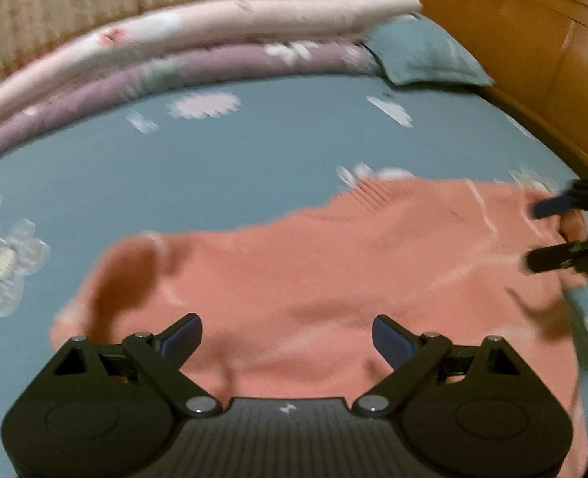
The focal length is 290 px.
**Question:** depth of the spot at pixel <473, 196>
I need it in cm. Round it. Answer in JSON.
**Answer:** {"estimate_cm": 36}

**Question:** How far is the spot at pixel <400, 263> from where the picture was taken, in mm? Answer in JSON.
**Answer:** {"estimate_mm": 280}

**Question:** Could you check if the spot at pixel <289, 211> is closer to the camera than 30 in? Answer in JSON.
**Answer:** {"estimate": true}

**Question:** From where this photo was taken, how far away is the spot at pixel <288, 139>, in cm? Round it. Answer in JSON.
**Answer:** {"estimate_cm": 44}

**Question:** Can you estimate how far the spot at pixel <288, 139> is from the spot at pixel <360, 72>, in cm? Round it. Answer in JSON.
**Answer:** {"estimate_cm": 46}

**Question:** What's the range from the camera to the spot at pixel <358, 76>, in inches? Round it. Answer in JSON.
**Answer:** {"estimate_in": 28}

